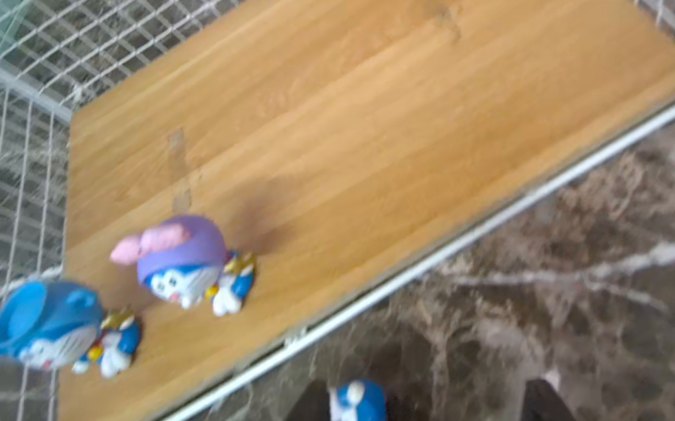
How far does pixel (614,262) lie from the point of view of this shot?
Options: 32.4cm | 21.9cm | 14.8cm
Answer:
14.8cm
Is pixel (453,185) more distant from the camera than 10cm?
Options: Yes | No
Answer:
Yes
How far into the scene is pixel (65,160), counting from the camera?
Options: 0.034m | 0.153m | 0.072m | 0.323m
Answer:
0.323m
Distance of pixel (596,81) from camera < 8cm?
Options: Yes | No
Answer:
No
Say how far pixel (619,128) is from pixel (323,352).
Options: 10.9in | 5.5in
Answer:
5.5in
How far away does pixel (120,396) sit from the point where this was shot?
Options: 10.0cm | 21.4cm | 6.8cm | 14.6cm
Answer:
21.4cm
